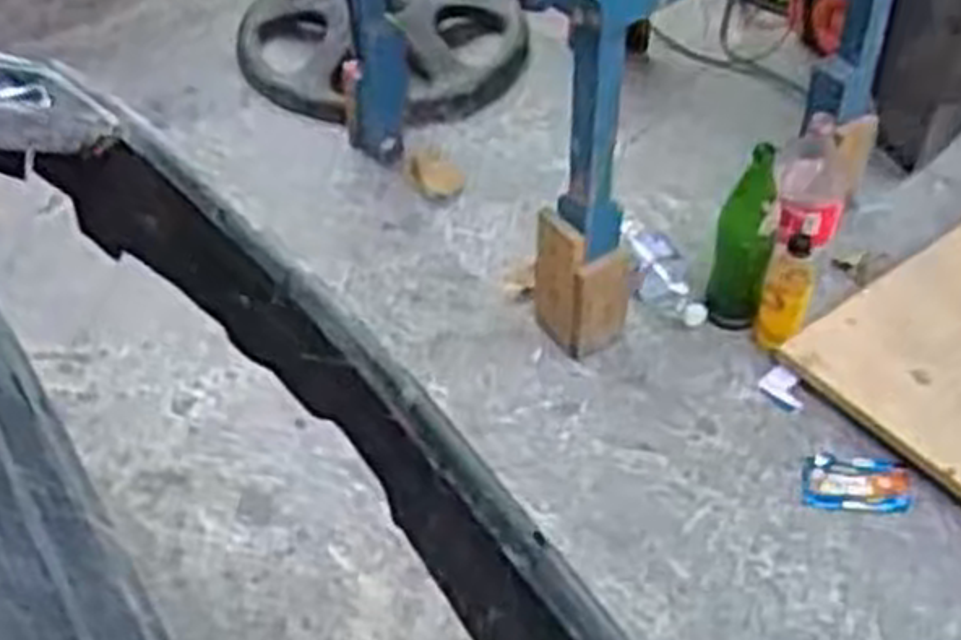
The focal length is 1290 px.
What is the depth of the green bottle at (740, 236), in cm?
169.0
